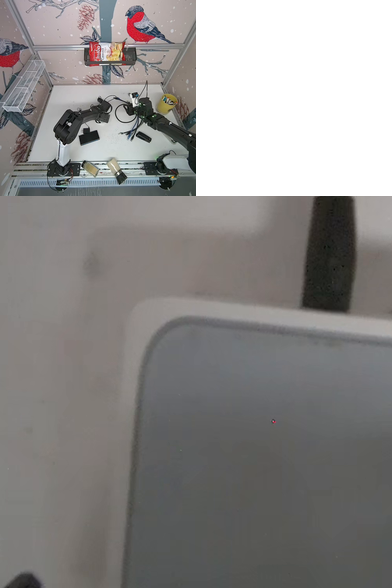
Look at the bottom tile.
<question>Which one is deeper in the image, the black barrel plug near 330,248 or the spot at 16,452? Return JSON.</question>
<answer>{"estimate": "spot at 16,452"}</answer>
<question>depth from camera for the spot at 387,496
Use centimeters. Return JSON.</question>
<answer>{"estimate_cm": 7.6}</answer>
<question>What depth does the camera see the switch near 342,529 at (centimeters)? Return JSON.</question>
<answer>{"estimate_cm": 7.8}</answer>
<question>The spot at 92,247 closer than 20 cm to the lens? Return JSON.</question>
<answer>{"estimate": true}</answer>
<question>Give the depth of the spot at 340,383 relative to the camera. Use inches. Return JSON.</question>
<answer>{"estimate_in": 2.9}</answer>
